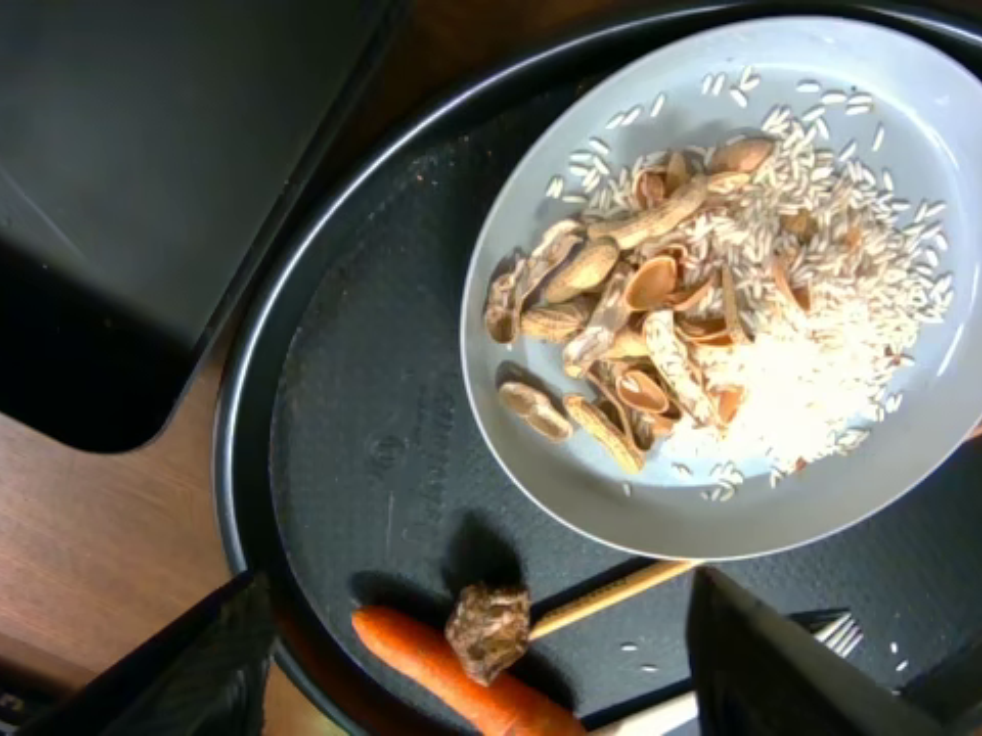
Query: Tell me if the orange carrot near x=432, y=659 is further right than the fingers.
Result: no
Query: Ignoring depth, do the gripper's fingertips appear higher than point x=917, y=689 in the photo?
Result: yes
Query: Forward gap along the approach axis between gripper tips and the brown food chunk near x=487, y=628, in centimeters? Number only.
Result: 12.6
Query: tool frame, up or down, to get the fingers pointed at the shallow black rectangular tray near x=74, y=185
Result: up
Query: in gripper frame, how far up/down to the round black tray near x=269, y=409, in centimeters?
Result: 5.0 down
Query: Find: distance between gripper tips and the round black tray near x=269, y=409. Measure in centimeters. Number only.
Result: 17.2
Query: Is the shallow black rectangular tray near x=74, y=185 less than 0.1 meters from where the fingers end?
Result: no
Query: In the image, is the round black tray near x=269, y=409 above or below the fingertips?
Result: above
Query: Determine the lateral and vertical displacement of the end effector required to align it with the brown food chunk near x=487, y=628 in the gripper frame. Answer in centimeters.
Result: 0.2 right / 14.2 down
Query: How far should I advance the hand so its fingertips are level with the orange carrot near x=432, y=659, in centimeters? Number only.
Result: 12.4
